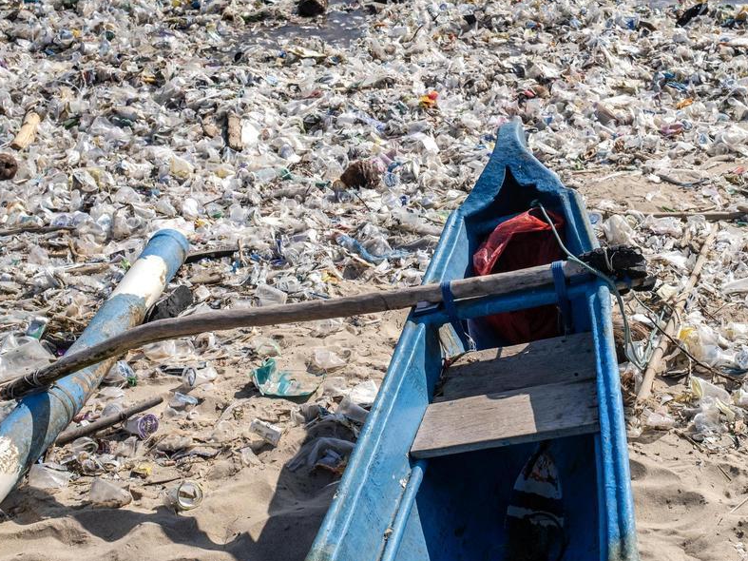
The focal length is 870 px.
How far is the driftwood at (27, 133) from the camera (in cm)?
671.5
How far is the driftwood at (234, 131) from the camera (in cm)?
668.8
